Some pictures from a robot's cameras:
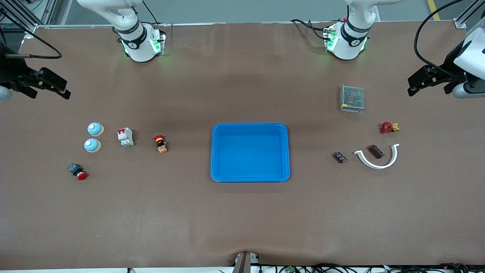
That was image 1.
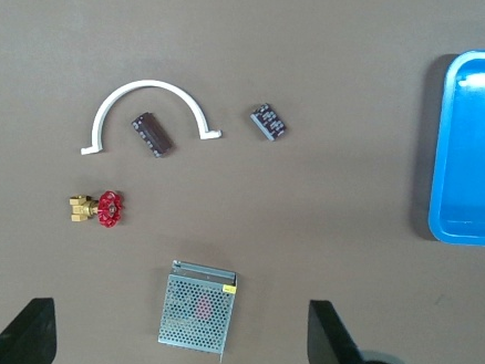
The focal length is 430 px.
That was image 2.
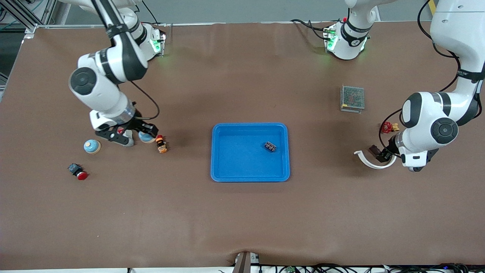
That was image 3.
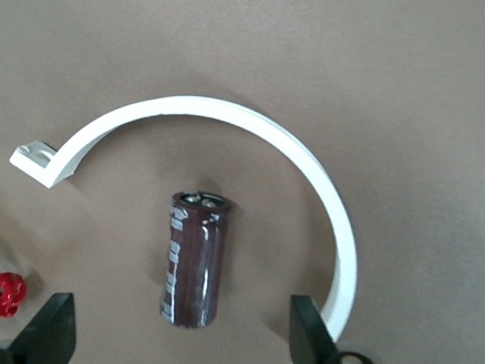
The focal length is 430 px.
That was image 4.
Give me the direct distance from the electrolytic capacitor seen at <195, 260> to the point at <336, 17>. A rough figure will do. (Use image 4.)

13 cm

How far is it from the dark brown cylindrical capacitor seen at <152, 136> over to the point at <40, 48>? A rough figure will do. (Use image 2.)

21 cm

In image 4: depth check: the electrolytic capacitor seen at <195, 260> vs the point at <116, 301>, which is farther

The point at <116, 301>

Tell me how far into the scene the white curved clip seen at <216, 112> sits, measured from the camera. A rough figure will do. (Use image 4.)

19 cm

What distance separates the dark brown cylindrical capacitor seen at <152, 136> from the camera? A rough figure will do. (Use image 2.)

59 cm

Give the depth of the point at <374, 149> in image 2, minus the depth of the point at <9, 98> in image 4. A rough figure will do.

41 cm

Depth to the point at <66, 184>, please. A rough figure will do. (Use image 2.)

62 cm

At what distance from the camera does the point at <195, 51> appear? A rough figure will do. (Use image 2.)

59 cm

